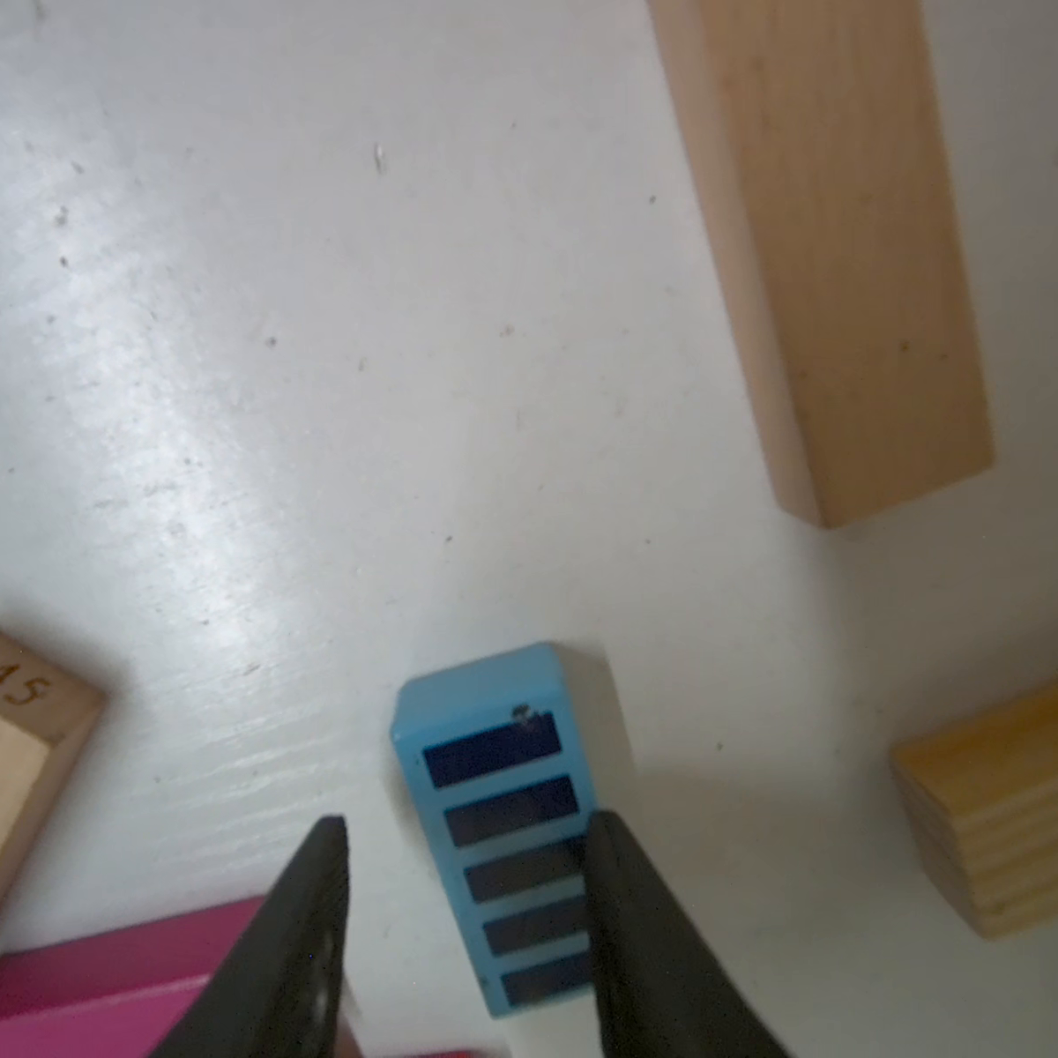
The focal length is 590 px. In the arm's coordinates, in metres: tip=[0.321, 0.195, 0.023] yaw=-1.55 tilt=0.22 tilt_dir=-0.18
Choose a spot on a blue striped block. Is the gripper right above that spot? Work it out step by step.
Blue striped block: pixel (502, 825)
Spot straight below the gripper: (457, 853)
Error right in the picture ≈ 0.007 m
Error up in the picture ≈ 0.005 m
Picture right, in the arm's axes = (cos(yaw), sin(yaw)) = (cos(-1.55), sin(-1.55)) = (0.021, -1.000)
Picture up, in the arm's axes = (-sin(yaw), cos(yaw)) = (1.000, 0.021)
Move = error right × picture right + error up × picture up = 0.007 × (0.021, -1.000) + 0.005 × (1.000, 0.021) = (0.005, -0.007) m
Target = tip + move = (0.321, 0.195) + (0.005, -0.007) = (0.326, 0.188) m
Distance to move = √(0.005² + (-0.007)²) = 0.009 m
Lined up (within 0.02 m)? 0.009 < 0.02, so yes
